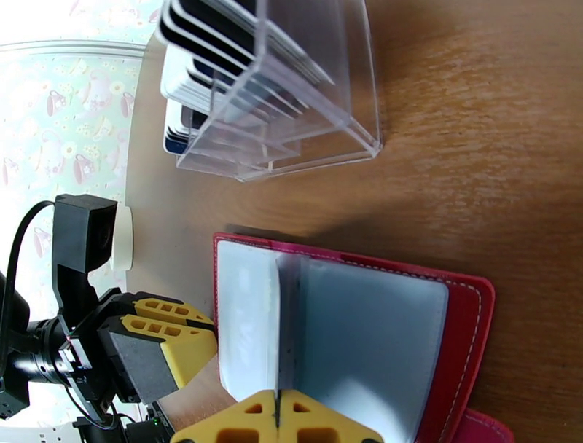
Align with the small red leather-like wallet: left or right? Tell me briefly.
Right!
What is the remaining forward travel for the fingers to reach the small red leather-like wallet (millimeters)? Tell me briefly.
Roughly 12 millimetres ahead of the tips.
